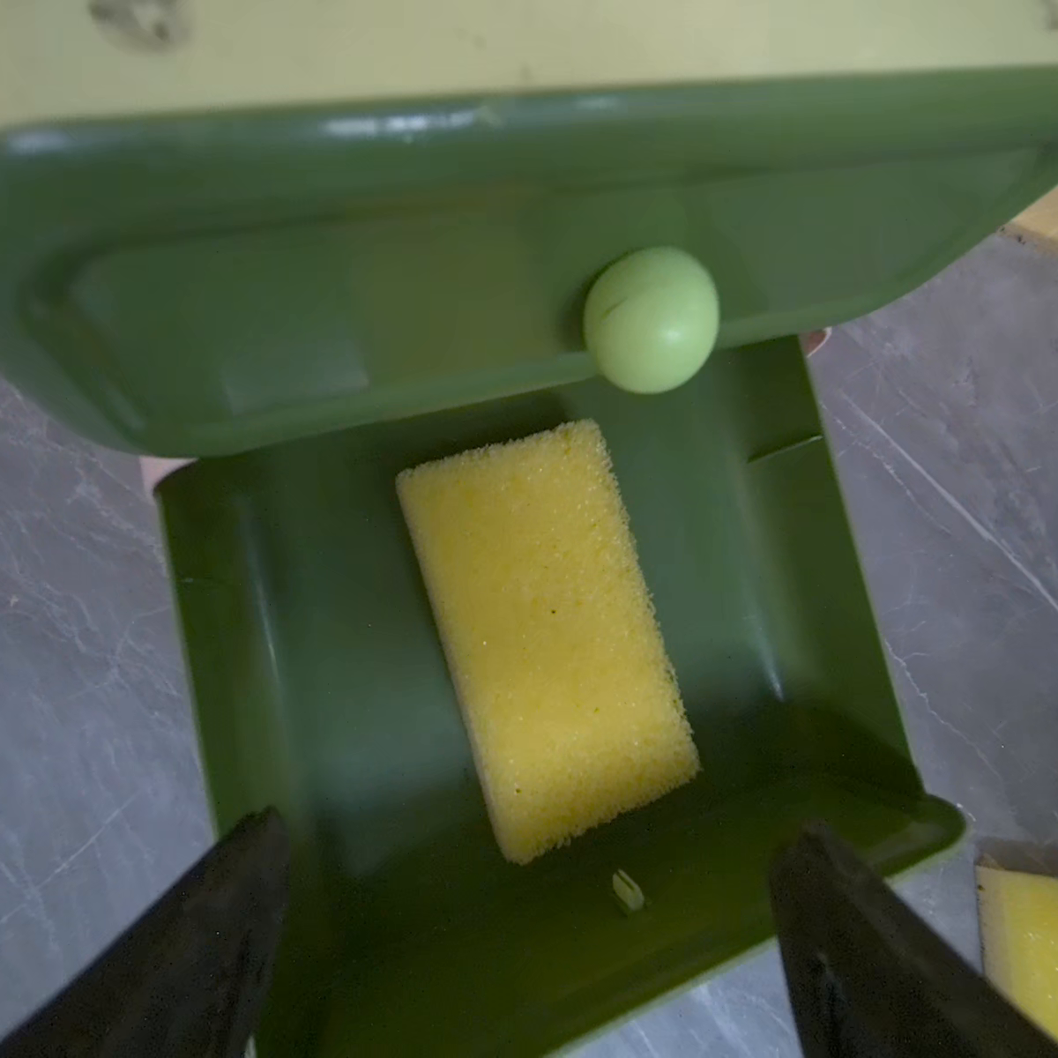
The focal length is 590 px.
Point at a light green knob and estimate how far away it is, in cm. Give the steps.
Pixel: (652, 306)
Endpoints: (584, 320), (718, 320)
Size in pixels = 718 − 584 = 134 px
Physical size ≈ 2.3 cm
Depth = focal length × physical size / size in pixels = 590 × 2.3 / 134 = 10.1 cm
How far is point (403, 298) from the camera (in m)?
0.091
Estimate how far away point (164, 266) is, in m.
0.071
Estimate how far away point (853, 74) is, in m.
0.084
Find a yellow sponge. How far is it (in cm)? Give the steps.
Pixel: (511, 512)
Endpoints: (450, 670), (653, 612)
Size in pixels = √((653 − 450)² + (670 − 612)²) = 211 px
Physical size ≈ 6.7 cm
Depth = focal length × physical size / size in pixels = 590 × 6.7 / 211 = 18.7 cm
